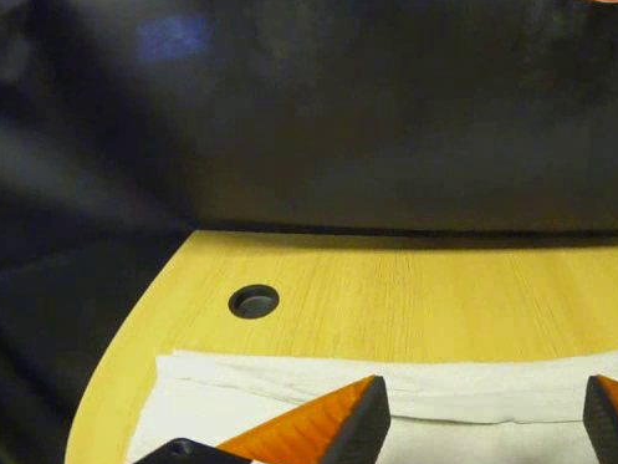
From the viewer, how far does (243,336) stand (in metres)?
0.37

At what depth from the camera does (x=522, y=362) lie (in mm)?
258

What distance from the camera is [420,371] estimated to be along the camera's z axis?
276 mm

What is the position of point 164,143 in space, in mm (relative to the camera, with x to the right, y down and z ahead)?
(-189, -113, 464)

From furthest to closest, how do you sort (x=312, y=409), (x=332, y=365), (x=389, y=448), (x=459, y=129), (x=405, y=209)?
(x=405, y=209) > (x=459, y=129) > (x=332, y=365) > (x=389, y=448) > (x=312, y=409)

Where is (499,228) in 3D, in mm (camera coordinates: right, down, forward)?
(233, -4, 448)

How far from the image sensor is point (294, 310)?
39.2 centimetres

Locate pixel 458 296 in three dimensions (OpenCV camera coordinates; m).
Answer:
(0.146, 0.075, 0.374)

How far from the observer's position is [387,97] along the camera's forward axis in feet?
1.23

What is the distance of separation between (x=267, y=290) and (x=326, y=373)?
14.4 cm

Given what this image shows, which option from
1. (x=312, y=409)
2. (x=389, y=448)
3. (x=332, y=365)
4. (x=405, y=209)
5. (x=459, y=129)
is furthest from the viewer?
(x=405, y=209)

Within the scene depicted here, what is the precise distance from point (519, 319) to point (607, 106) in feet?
0.93

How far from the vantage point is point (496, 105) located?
354 mm

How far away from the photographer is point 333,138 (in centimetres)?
42.2

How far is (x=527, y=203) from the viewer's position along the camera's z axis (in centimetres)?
42.0

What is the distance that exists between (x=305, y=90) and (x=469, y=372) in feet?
1.08

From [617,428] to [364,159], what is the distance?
39.0 centimetres

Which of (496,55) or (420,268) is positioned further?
(420,268)

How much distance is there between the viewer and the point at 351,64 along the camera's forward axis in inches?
14.10

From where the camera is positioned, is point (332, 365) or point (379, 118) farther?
point (379, 118)

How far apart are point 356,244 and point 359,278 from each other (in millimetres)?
72

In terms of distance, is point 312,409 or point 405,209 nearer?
point 312,409

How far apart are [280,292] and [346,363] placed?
0.13 metres
